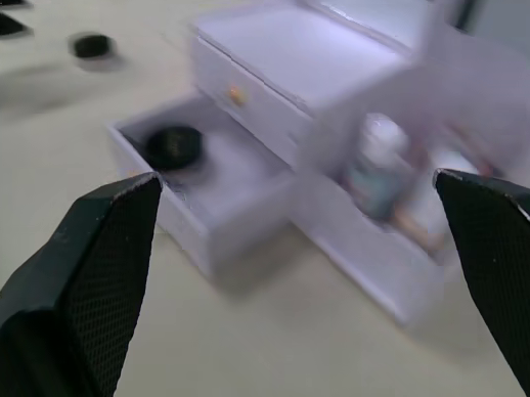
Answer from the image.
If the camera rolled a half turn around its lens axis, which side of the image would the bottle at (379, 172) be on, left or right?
Left.
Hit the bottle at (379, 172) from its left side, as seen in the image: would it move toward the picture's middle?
No.
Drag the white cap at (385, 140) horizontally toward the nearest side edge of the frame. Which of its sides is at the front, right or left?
Right.
